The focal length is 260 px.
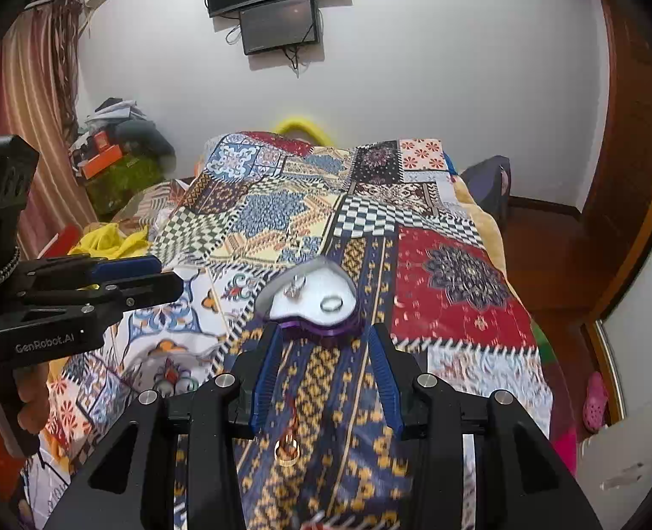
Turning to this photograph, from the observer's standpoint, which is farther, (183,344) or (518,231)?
(518,231)

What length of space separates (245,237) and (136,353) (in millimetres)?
231

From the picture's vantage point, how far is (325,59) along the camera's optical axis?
104.6 cm

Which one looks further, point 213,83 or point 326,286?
point 213,83

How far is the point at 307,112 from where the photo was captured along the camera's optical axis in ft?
4.16

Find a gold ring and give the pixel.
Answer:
[287,449]

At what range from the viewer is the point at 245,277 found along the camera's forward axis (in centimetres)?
32.6

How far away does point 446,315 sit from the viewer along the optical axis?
9.05 inches

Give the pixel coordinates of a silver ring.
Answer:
(331, 304)

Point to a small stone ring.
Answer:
[293, 290]

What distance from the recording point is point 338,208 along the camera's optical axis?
40.1 cm

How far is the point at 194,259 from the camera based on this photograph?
1.146 ft

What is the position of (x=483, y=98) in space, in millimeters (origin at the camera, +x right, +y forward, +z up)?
(858, 1026, 906)

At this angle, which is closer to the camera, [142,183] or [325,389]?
[325,389]

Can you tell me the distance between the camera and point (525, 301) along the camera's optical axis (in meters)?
0.93

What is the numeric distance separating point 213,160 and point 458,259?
0.63 m

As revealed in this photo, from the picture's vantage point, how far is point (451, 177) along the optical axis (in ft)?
2.01

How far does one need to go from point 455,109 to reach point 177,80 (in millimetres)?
1634

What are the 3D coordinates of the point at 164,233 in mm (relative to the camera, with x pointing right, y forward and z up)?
(-355, 497, 69)

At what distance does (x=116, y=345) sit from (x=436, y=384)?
11.94 inches
